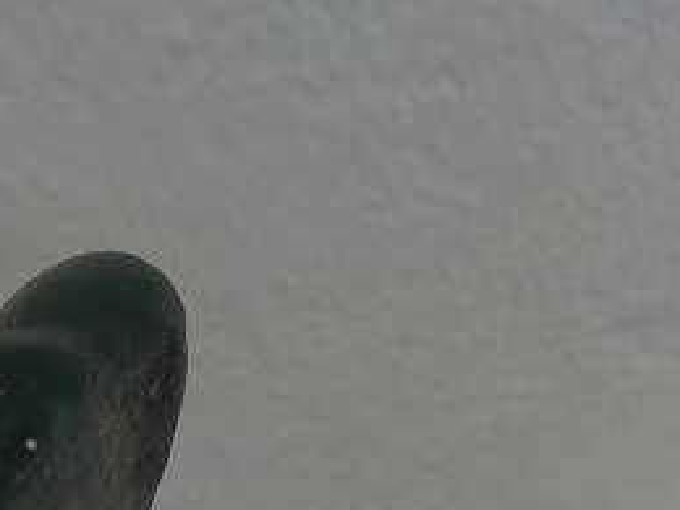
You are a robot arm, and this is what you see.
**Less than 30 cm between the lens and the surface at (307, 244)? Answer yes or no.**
yes

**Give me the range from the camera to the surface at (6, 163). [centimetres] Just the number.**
14.6

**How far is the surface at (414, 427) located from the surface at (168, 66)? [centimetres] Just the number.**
9.0

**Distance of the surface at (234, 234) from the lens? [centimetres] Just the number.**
16.2

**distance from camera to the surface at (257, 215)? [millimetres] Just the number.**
161

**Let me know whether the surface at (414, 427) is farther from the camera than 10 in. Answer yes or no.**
no

